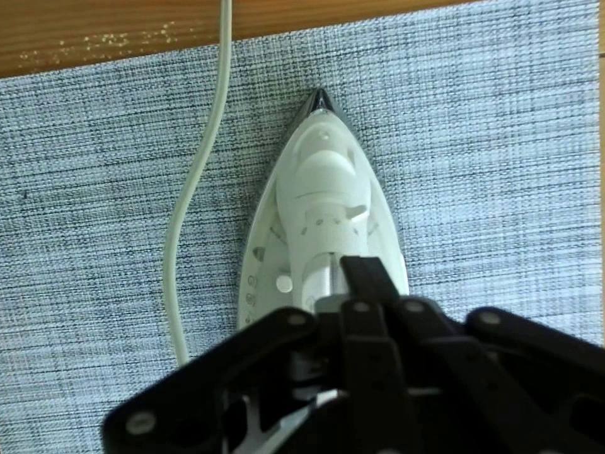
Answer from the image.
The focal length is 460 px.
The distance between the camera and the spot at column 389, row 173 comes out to 29.3 cm.
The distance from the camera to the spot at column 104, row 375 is 33.1 cm.
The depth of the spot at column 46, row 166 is 30.3 cm.
